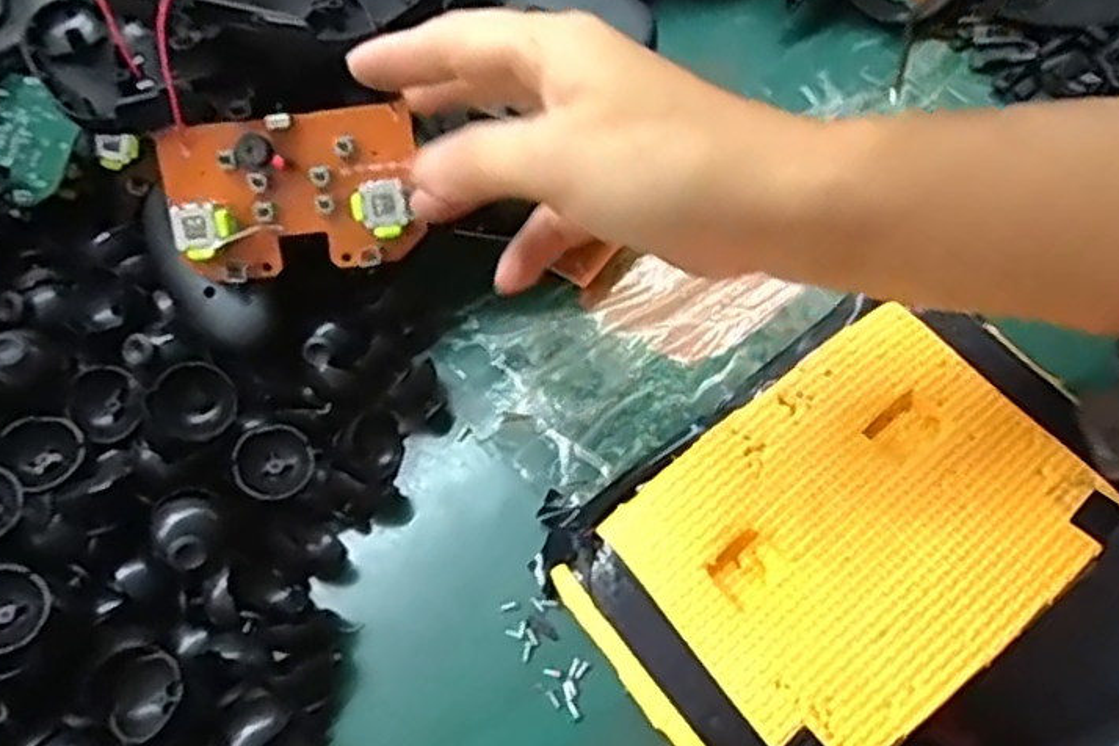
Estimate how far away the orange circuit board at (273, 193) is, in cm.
33.7
